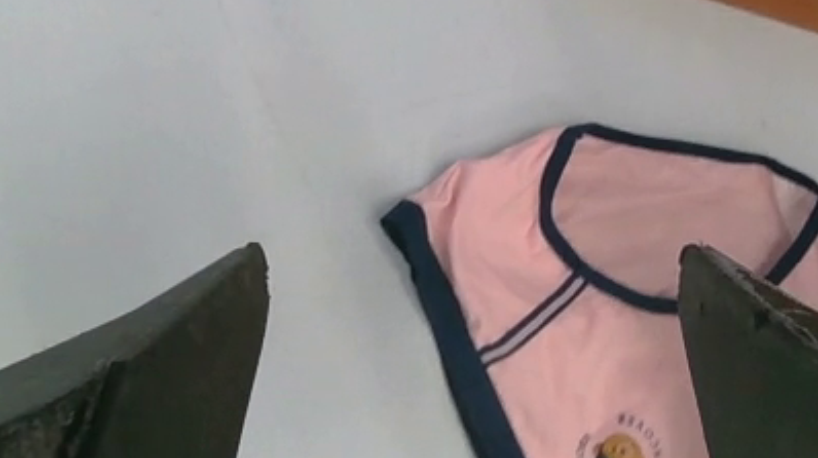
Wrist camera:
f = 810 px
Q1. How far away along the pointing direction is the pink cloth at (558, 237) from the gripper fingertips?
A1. 13.4 centimetres

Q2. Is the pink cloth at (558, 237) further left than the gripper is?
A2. no

